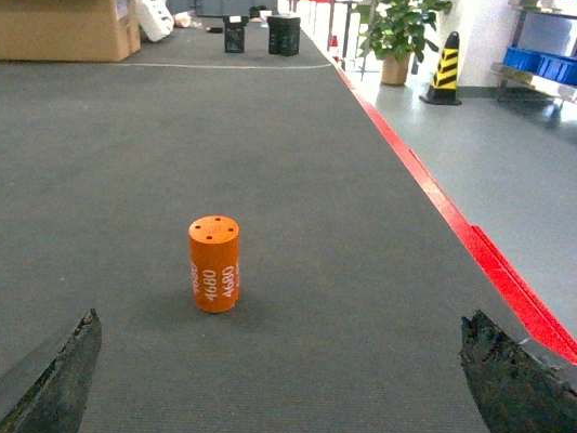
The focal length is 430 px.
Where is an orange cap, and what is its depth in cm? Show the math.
Pixel: (214, 264)
Endpoints: (213, 214), (213, 313)
Apparent size = 313 - 214 = 99 px
Physical size ≈ 9.0 cm
Distance = focal length · physical size / apparent size = 430 · 9.0 / 99 = 39.1 cm
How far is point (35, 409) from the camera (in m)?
0.072
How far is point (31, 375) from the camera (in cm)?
7.6
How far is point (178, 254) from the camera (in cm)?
48.2
